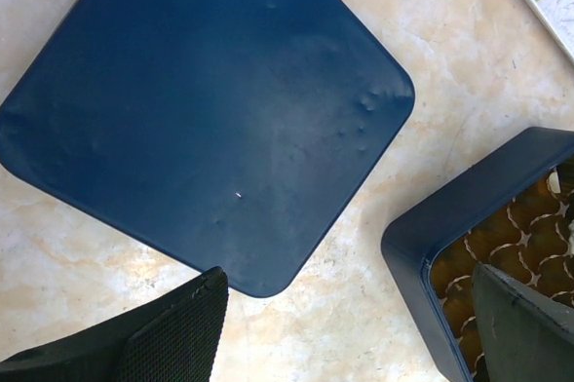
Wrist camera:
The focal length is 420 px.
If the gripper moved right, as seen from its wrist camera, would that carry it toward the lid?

no

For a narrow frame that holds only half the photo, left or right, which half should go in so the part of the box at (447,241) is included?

right

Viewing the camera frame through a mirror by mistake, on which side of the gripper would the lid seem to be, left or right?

right

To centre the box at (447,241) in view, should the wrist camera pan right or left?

right

